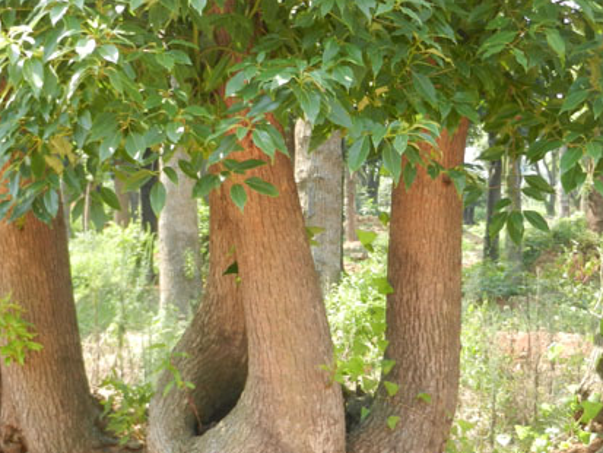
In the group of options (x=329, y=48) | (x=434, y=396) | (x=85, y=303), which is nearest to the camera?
(x=329, y=48)

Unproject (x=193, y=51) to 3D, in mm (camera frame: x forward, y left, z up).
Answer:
(3538, 439, 712)

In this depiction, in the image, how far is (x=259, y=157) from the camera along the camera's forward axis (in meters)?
3.70

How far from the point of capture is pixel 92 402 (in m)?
5.07

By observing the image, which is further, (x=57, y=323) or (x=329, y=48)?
(x=57, y=323)

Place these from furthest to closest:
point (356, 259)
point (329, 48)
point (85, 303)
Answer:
1. point (356, 259)
2. point (85, 303)
3. point (329, 48)

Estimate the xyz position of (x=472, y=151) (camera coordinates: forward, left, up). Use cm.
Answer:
(2829, -570, 251)

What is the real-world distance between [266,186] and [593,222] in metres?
11.5

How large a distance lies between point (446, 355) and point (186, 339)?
143 centimetres

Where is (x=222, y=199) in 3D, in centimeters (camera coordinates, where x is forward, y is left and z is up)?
(430, 39, 13)

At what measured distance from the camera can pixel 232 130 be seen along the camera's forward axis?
2.82 metres

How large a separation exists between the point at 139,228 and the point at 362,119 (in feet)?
41.6

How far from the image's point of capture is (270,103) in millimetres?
2659

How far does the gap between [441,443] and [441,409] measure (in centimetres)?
18

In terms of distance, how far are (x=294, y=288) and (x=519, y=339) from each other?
12.5ft

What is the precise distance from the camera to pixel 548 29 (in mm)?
2871

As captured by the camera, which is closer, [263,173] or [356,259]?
[263,173]

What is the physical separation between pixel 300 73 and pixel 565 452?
3321 mm

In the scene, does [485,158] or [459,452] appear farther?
[459,452]

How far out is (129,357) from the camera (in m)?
7.52

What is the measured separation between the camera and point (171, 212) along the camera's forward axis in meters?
10.1

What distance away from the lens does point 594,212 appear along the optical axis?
1332 centimetres

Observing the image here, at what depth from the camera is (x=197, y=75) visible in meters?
3.35
